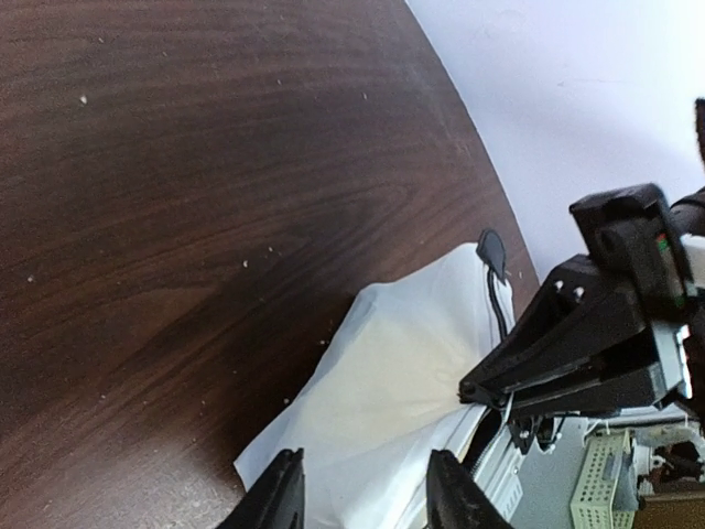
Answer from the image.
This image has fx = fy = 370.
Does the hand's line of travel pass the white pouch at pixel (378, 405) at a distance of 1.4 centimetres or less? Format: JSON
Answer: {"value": false}
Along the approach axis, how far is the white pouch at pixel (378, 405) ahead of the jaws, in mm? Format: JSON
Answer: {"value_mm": 54}
